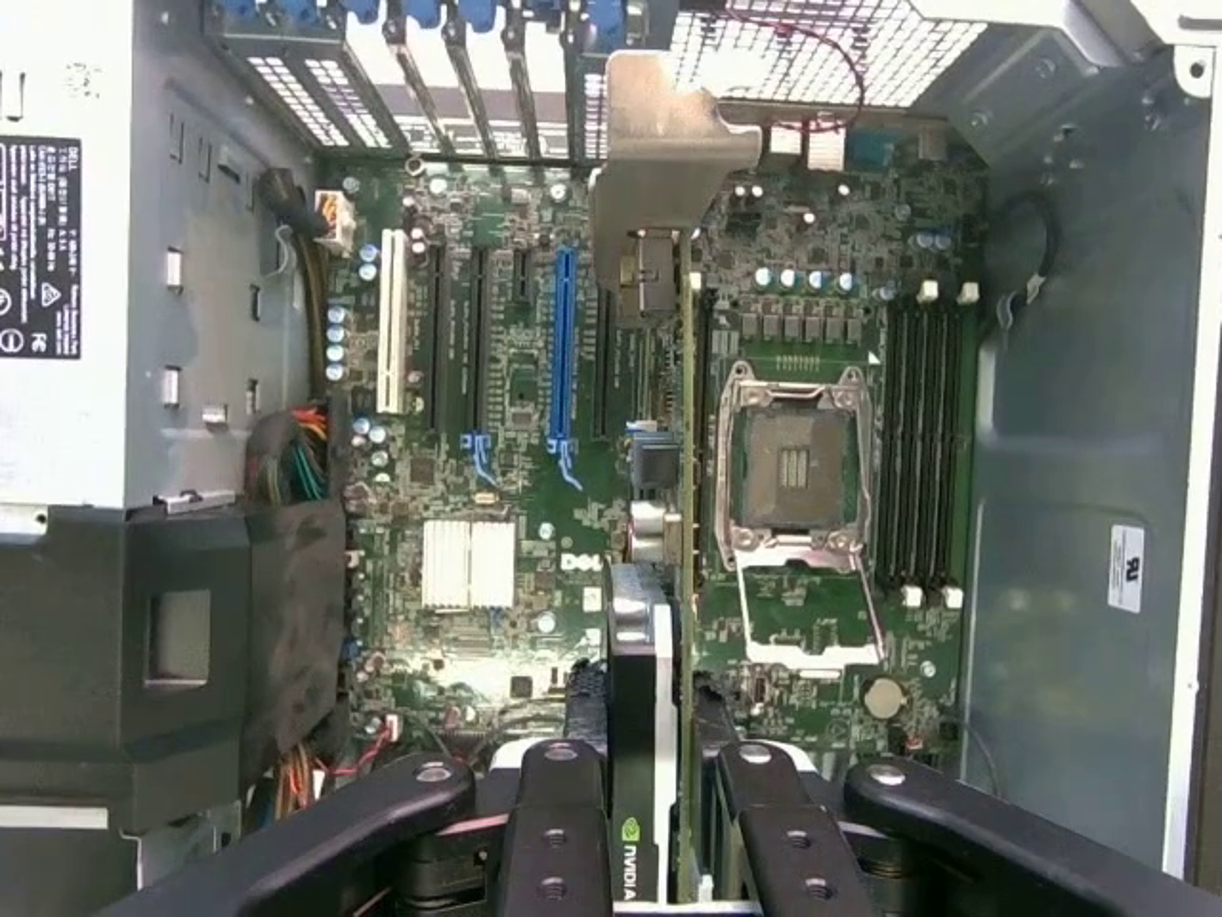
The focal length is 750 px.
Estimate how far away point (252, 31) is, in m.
0.253
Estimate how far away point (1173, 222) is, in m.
0.244
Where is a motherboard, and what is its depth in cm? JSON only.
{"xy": [520, 428], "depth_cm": 36.8}
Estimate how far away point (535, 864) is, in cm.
7.7
